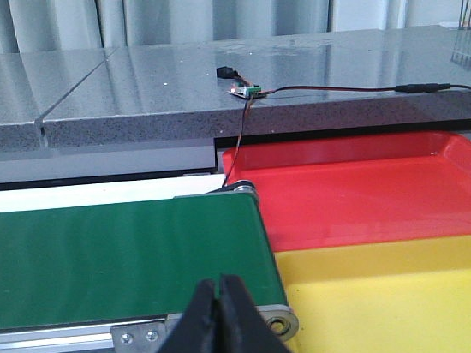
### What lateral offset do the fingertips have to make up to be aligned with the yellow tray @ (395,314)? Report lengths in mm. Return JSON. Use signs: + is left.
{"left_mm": -139}

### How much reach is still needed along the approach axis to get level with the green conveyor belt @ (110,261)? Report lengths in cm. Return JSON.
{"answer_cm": 17.6}

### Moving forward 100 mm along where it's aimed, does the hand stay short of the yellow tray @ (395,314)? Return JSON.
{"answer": true}

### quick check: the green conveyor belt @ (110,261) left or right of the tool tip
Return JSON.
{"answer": "left"}

